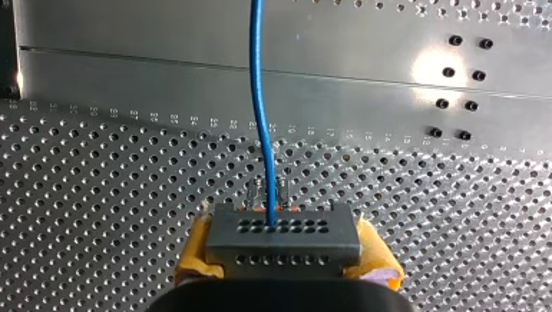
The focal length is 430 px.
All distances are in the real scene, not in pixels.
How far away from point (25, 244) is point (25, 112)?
0.15 metres

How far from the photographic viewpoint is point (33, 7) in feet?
1.34

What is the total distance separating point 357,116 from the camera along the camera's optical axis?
43.9 cm

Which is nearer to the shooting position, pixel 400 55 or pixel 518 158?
pixel 400 55

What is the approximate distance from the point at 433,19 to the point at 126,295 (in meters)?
0.44

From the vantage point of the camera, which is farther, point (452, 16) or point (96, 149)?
point (96, 149)

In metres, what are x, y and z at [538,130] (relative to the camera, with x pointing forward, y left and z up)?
(0.444, -0.269, 0.026)

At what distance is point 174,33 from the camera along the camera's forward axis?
1.365ft

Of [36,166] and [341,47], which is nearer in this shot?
[341,47]

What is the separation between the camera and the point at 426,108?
437 mm

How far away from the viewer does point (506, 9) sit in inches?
16.23

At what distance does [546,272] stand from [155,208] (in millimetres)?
446

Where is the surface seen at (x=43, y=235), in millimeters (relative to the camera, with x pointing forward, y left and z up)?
(475, 255, -88)

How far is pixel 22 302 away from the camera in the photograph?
494 mm

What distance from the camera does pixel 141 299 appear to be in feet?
1.63

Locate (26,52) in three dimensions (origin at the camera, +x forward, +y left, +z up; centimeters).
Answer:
(42.0, 23.9, 10.0)

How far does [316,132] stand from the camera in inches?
17.45

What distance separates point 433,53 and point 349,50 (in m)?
0.08

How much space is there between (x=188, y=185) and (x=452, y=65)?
293mm

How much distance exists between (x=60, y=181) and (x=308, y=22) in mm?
302

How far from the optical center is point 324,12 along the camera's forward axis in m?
0.41
